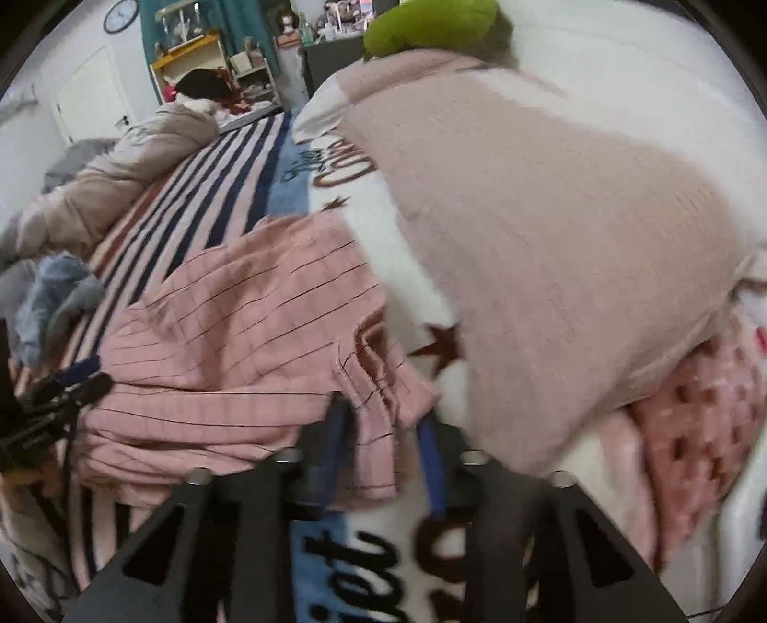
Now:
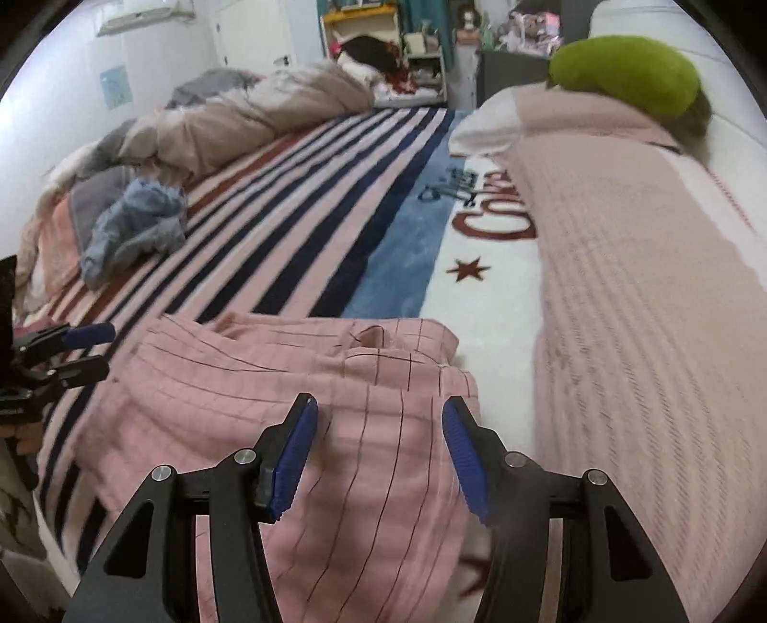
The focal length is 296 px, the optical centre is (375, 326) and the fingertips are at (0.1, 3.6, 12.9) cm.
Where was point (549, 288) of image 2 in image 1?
[394, 187]
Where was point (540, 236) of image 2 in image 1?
[379, 165]
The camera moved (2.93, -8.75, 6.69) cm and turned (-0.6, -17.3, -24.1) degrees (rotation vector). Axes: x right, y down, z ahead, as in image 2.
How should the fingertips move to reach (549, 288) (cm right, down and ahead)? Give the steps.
Match in image 1: (394, 187)
Lens distortion: too large to triangulate
Depth ≈ 21.3 cm
Right of the camera ≈ 14.4 cm
Down from the camera ≈ -3.1 cm
From the fingertips = (right, down, depth) − fingertips = (14.4, -3.1, 21.3) − (0.1, 3.6, 12.9) = (14.3, -6.7, 8.4) cm
Between the fingers? no
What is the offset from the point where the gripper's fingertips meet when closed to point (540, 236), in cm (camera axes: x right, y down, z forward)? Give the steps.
Match in image 1: (379, 165)
Lens distortion: too large to triangulate
Depth ≈ 25.9 cm
Right of the camera ≈ 16.8 cm
Down from the camera ≈ -9.2 cm
From the fingertips = (right, down, depth) − fingertips = (16.8, -9.2, 25.9) − (0.1, 3.6, 12.9) = (16.7, -12.8, 13.0) cm
Between the fingers? no
